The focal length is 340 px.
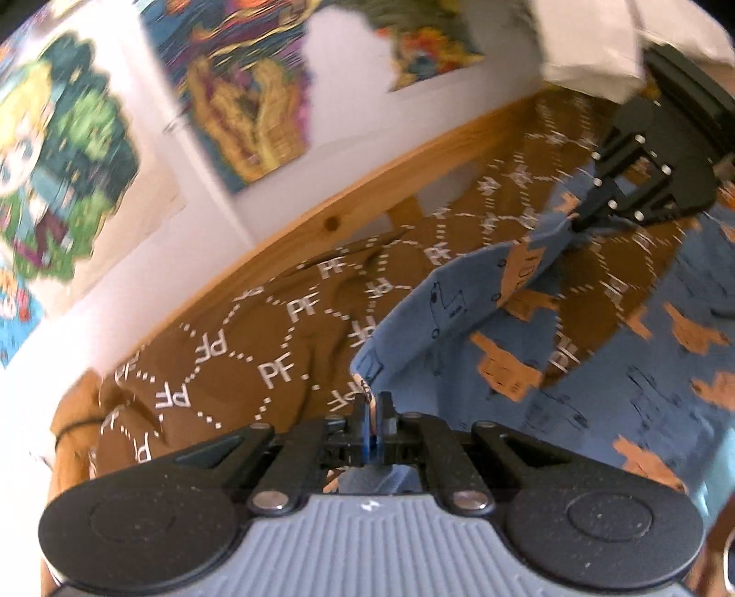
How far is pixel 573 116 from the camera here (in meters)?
0.404

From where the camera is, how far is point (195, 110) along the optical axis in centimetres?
32.9

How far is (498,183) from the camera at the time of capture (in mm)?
455

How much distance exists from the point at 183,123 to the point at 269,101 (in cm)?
11.7

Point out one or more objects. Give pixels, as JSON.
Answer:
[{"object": "pants", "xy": [460, 322]}]

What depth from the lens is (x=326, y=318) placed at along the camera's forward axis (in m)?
0.328

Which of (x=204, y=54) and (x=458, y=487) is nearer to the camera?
(x=458, y=487)

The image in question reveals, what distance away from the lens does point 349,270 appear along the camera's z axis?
1.237ft

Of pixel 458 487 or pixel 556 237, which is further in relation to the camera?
pixel 556 237

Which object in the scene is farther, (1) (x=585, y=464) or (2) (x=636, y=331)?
(2) (x=636, y=331)

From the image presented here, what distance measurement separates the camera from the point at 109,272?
0.347 m

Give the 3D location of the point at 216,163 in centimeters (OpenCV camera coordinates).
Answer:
(-19.9, -19.7, 37.2)

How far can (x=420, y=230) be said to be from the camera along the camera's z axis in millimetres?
435

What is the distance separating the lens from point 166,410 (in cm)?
23.0

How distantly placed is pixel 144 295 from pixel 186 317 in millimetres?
104

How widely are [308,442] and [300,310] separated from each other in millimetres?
257

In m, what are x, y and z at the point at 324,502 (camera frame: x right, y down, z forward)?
(-0.009, 0.036, 0.058)

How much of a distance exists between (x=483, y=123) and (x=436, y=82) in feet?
0.366
